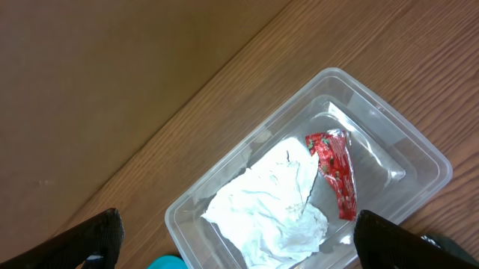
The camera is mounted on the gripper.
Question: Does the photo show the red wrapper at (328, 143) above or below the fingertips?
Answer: above

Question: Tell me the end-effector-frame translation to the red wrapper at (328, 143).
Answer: 136 millimeters to the right / 96 millimeters down / 259 millimeters forward

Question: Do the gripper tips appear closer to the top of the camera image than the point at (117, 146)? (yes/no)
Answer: no

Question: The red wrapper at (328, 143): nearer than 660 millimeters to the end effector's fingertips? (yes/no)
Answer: yes

